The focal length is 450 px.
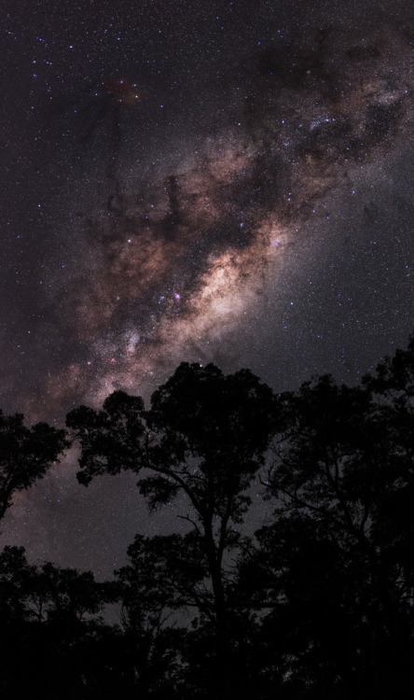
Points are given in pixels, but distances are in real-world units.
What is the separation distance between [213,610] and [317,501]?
5.83 metres

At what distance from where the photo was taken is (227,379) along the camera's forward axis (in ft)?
61.7

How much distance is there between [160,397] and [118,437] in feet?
7.76

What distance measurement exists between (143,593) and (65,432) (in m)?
9.71

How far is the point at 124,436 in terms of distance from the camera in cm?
1873

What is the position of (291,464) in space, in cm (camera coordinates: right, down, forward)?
(353, 477, 1900)

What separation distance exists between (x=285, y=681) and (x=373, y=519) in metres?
24.2

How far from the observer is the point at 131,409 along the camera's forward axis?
19.0 meters

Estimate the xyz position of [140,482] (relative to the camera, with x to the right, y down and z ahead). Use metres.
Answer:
(-2.74, 5.42, 18.69)

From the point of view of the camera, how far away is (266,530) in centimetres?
1742

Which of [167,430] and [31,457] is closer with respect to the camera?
[167,430]

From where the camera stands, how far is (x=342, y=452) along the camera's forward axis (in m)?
18.3

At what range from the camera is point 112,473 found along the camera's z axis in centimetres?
1873

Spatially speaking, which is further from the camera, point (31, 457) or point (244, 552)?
point (31, 457)

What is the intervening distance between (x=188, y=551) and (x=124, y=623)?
7.45m

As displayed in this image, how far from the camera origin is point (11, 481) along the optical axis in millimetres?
22203

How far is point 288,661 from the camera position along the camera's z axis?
794 inches

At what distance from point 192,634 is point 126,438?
1056cm

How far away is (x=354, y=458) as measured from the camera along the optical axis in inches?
702

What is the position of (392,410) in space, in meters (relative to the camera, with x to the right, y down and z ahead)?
(7.35, 2.39, 18.06)
